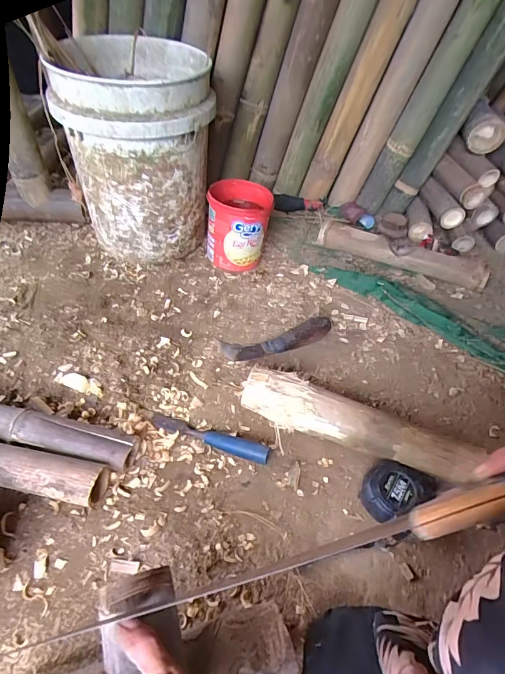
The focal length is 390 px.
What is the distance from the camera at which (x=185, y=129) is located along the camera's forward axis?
68.2 cm

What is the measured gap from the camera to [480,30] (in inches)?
33.27

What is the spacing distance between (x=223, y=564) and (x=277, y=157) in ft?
3.029

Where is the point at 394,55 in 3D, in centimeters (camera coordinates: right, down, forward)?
(32.9, -65.4, 90.0)

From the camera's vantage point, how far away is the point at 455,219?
1017mm

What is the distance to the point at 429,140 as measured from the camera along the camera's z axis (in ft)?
3.257

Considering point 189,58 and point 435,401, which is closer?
point 435,401

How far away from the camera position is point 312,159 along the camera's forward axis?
3.337 ft

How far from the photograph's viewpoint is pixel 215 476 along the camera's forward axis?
1.805 feet

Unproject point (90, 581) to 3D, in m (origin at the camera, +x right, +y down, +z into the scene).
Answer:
(-0.189, 0.285, 0.452)

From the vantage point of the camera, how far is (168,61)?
0.803 metres

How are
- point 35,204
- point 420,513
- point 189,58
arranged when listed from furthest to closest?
point 35,204 → point 189,58 → point 420,513

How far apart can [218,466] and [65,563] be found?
21.7cm

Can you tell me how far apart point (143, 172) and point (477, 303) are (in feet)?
2.525

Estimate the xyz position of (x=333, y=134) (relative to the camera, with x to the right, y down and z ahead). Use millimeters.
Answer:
(200, -499, 957)

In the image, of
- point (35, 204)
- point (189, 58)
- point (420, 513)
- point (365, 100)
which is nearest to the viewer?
point (420, 513)

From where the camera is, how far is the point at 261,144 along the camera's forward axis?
39.79 inches

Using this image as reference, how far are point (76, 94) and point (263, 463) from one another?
25.85 inches

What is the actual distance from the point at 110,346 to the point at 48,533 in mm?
328

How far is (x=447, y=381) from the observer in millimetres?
712

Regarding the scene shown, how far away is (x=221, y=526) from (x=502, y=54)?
1.101 metres

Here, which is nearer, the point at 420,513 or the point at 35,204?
the point at 420,513

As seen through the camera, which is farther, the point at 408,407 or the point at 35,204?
the point at 35,204
